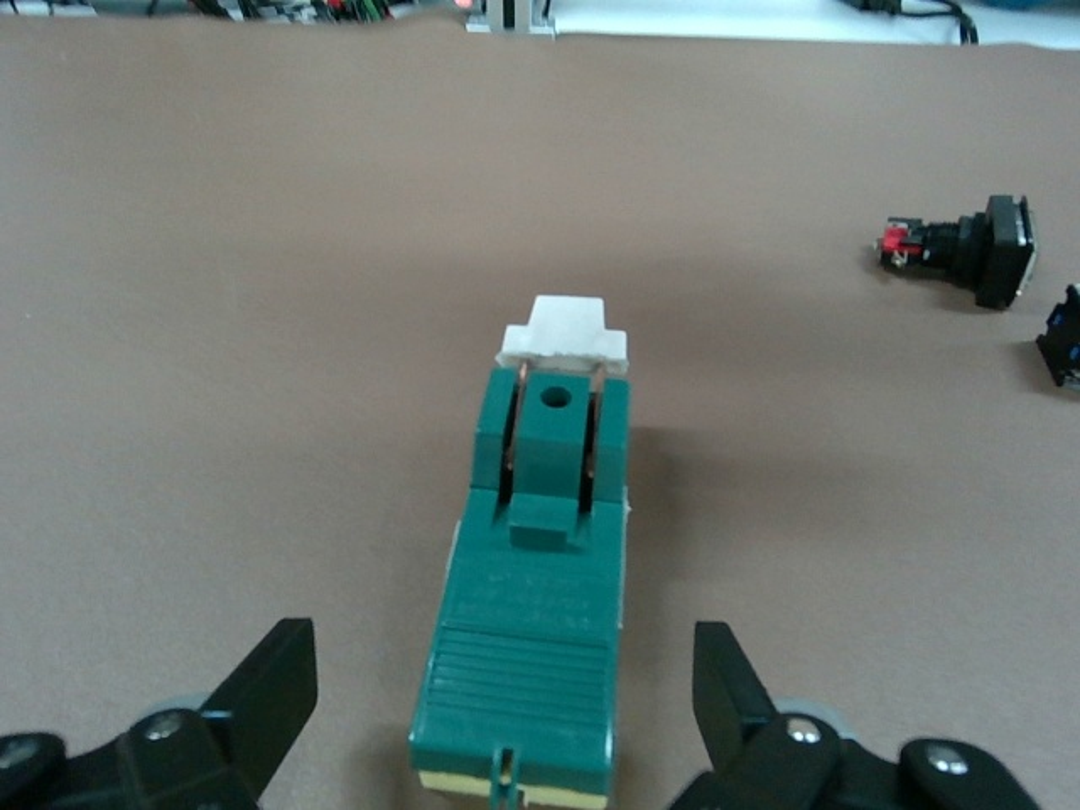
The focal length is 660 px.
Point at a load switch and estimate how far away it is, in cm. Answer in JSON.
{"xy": [525, 648], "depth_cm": 14.9}
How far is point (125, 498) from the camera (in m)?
0.213
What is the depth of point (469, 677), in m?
0.144
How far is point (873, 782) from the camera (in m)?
0.100
